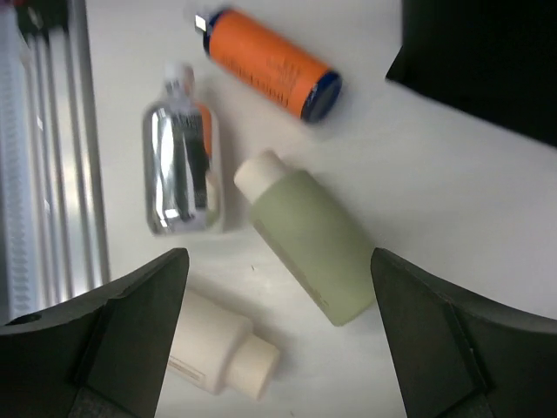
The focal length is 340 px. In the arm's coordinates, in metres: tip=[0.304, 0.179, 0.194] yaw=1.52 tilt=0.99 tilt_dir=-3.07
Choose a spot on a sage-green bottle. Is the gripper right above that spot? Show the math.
Sage-green bottle: pixel (312, 245)
Where the gripper would land: (309, 253)
Error right in the picture ~ 0.003 m
Error up in the picture ~ 0.006 m
Picture right, in the arm's axes = (cos(yaw), sin(yaw)) = (cos(1.52), sin(1.52)) = (0.051, 0.999)
Picture up, in the arm's axes = (-sin(yaw), cos(yaw)) = (-0.999, 0.051)
Move = error right * picture right + error up * picture up = 0.003 * (0.051, 0.999) + 0.006 * (-0.999, 0.051) = (-0.006, 0.003) m
Target = tip + move = (0.304, 0.179) + (-0.006, 0.003) = (0.298, 0.182) m
Distance to move = sqrt((-0.006)**2 + 0.003**2) = 0.007 m
Lined up (within 0.02 m)? 0.007 < 0.02, so yes
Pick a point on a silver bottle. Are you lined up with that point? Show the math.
Silver bottle: pixel (181, 170)
Where the gripper would land: (309, 253)
Error right in the picture ~ -0.114 m
Error up in the picture ~ 0.074 m
Picture right, in the arm's axes = (cos(yaw), sin(yaw)) = (cos(1.52), sin(1.52)) = (0.051, 0.999)
Picture up, in the arm's axes = (-sin(yaw), cos(yaw)) = (-0.999, 0.051)
Move = error right * picture right + error up * picture up = -0.114 * (0.051, 0.999) + 0.074 * (-0.999, 0.051) = (-0.080, -0.110) m
Target = tip + move = (0.304, 0.179) + (-0.080, -0.110) = (0.224, 0.069) m
Distance to move = sqrt((-0.080)**2 + (-0.110)**2) = 0.136 m
Lined up (within 0.02 m)? 0.136 >= 0.02, so no
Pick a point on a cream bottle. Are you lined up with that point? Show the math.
Cream bottle: pixel (218, 344)
Where the gripper would land: (309, 253)
Error right in the picture ~ -0.076 m
Error up in the picture ~ -0.074 m
Picture right, in the arm's axes = (cos(yaw), sin(yaw)) = (cos(1.52), sin(1.52)) = (0.051, 0.999)
Picture up, in the arm's axes = (-sin(yaw), cos(yaw)) = (-0.999, 0.051)
Move = error right * picture right + error up * picture up = -0.076 * (0.051, 0.999) + (-0.074) * (-0.999, 0.051) = (0.070, -0.080) m
Target = tip + move = (0.304, 0.179) + (0.070, -0.080) = (0.374, 0.099) m
Distance to move = sqrt(0.070**2 + (-0.080)**2) = 0.106 m
Lined up (within 0.02 m)? 0.106 >= 0.02, so no
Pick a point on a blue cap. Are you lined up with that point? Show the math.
Blue cap: pixel (323, 96)
Where the gripper would land: (309, 253)
Error right in the picture ~ 0.012 m
Error up in the picture ~ 0.137 m
Picture right, in the arm's axes = (cos(yaw), sin(yaw)) = (cos(1.52), sin(1.52)) = (0.051, 0.999)
Picture up, in the arm's axes = (-sin(yaw), cos(yaw)) = (-0.999, 0.051)
Move = error right * picture right + error up * picture up = 0.012 * (0.051, 0.999) + 0.137 * (-0.999, 0.051) = (-0.136, 0.019) m
Target = tip + move = (0.304, 0.179) + (-0.136, 0.019) = (0.168, 0.198) m
Distance to move = sqrt((-0.136)**2 + 0.019**2) = 0.137 m
Lined up (within 0.02 m)? 0.137 >= 0.02, so no
